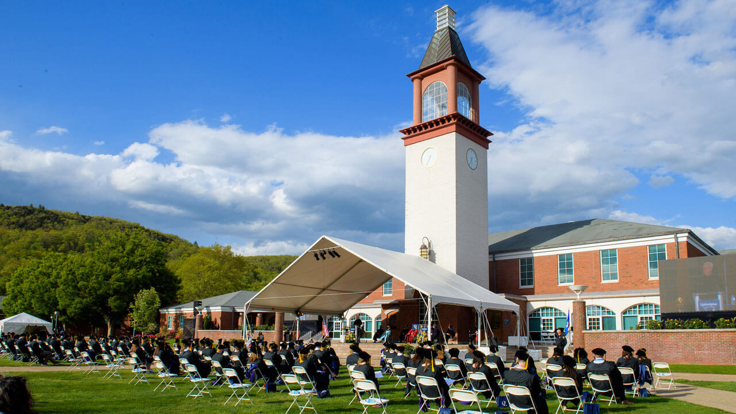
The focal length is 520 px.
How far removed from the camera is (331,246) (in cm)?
2075

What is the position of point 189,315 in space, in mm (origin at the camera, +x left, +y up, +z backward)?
(13986, -8536, -40938)

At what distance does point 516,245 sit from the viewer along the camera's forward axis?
106 feet

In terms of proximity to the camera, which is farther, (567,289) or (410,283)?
(567,289)

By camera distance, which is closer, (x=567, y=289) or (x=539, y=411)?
(x=539, y=411)

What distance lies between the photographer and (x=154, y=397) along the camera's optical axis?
37.4ft

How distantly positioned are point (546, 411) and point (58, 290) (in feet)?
144

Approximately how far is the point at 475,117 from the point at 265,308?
17.5 m

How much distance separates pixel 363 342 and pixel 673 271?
14.0 metres

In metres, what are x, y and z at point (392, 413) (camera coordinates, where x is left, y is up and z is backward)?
(-0.45, -3.82, -9.66)

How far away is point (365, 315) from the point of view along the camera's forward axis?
3319cm

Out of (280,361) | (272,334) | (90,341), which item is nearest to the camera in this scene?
(280,361)

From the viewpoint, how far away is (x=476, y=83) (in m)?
33.0

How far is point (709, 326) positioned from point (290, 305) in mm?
17202

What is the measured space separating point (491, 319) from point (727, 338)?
12.1 m

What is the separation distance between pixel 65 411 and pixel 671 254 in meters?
26.2

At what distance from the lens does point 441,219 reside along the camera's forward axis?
29438 mm

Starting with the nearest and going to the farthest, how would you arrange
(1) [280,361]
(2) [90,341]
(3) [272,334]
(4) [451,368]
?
(4) [451,368], (1) [280,361], (2) [90,341], (3) [272,334]

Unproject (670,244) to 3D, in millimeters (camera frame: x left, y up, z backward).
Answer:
(-14981, -1864, -25859)

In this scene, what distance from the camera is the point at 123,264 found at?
42625 mm

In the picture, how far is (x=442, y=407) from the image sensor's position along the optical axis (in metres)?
8.69

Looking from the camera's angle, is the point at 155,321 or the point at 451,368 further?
the point at 155,321

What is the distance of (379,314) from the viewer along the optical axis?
106ft
